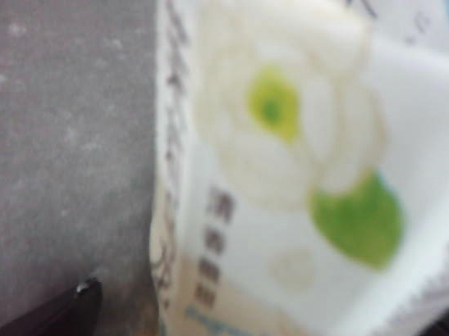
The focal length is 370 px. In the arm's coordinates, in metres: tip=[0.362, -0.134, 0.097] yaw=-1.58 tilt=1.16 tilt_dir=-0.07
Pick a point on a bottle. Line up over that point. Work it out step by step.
Bottle: pixel (300, 205)
Going straight down, the gripper lands at: (243, 286)
Offset right in the picture ~ 0.014 m
Offset up in the picture ~ 0.011 m
Picture right, in the arm's axes = (cos(yaw), sin(yaw)) = (cos(-1.58), sin(-1.58)) = (-0.009, -1.000)
Picture up, in the arm's axes = (-sin(yaw), cos(yaw)) = (1.000, -0.009)
Move = offset right * picture right + offset up * picture up = 0.014 * (-0.009, -1.000) + 0.011 * (1.000, -0.009) = (0.011, -0.014) m
New position = tip + move = (0.362, -0.134) + (0.011, -0.014) = (0.373, -0.148) m
Distance to move = sqrt(0.011**2 + (-0.014)**2) = 0.018 m
Already lined up (within 0.02 m)? 0.018 < 0.02, so yes
